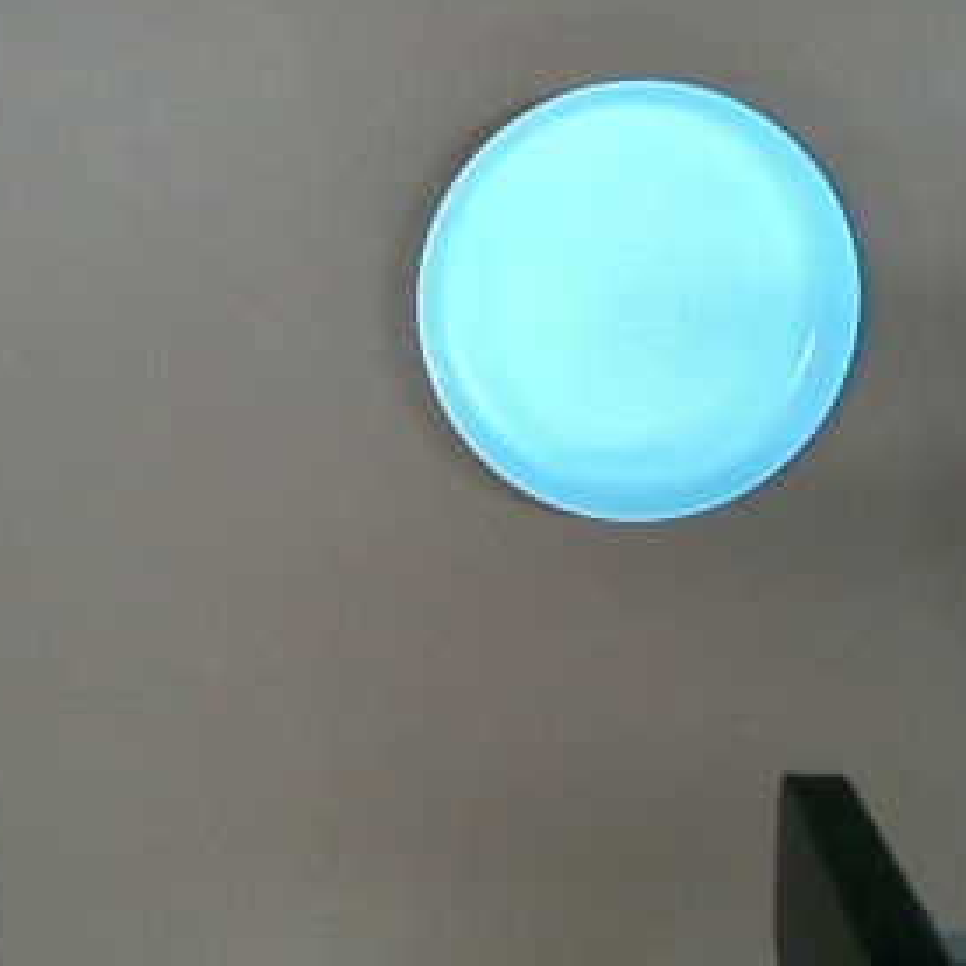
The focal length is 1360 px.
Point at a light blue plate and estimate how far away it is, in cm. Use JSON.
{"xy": [642, 288], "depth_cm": 58.5}
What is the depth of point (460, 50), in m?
0.58
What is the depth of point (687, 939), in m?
0.62
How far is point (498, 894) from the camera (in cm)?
61.8
